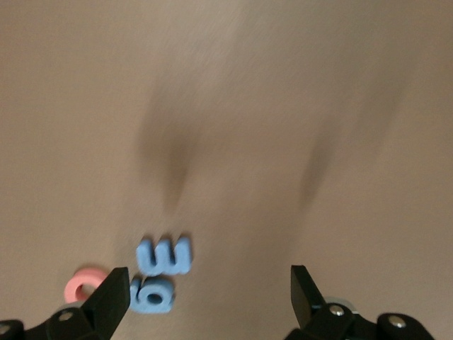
Lining up the fingers on the pink letter located at (x=83, y=281) means moving them 9.2 centimetres to the left and 2.2 centimetres down.
The forward offset of the pink letter located at (x=83, y=281) from the gripper's fingertips along the gripper's axis is 2.8 centimetres.
